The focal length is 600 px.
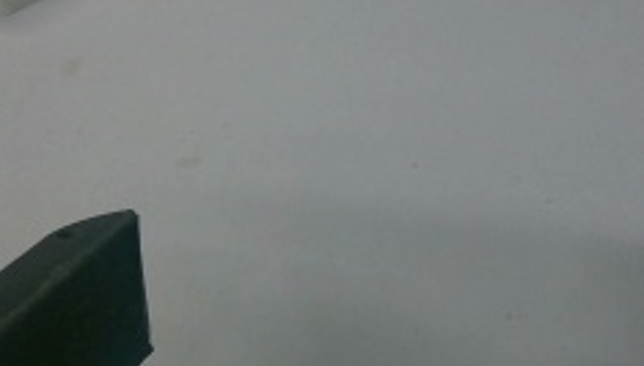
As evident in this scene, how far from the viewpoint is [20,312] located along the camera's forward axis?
6.8 cm

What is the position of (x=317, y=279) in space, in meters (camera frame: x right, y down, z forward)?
(-0.001, 0.021, 0.129)

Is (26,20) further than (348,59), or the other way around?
(26,20)

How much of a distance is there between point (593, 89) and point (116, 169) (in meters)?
0.124

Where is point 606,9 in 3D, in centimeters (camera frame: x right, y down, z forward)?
(8.1, -4.9, 16.4)

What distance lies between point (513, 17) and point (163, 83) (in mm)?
101

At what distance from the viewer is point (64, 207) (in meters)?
0.152

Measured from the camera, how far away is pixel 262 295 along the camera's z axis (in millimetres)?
129

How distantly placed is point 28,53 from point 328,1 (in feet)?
0.309

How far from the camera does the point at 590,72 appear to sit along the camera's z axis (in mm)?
152

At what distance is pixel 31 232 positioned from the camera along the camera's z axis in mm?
149

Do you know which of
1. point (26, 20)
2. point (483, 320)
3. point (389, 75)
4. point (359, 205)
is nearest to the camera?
point (483, 320)

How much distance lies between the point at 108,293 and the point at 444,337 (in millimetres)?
65

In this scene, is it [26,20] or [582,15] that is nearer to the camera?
[582,15]

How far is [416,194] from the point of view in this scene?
138 millimetres

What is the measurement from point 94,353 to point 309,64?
107 millimetres

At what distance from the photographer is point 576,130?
14.1 centimetres

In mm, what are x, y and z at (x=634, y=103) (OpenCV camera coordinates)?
(78, -20, 144)

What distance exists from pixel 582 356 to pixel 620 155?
2.01 inches

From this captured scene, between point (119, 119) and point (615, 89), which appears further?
point (119, 119)

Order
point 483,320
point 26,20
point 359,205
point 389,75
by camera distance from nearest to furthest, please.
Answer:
point 483,320
point 359,205
point 389,75
point 26,20

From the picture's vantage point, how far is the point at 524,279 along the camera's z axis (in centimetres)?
12.1

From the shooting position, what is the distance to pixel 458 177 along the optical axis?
0.139 meters
